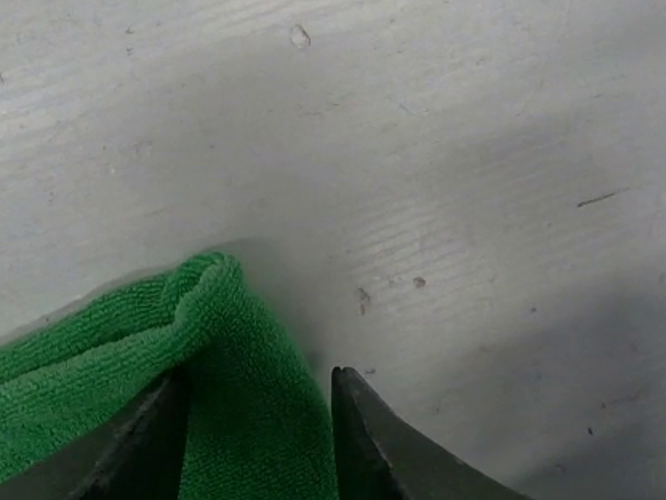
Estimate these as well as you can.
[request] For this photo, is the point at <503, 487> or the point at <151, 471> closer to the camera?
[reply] The point at <503, 487>.
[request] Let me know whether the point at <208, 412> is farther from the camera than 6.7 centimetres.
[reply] Yes.
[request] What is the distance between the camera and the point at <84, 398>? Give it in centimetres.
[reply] 14.5 centimetres.
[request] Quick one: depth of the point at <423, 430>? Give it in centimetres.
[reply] 17.3 centimetres.
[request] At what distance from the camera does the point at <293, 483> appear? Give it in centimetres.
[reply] 15.9 centimetres.
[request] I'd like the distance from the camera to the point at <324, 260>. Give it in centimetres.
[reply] 15.7 centimetres.
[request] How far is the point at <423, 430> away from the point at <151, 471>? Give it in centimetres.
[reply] 9.2 centimetres.
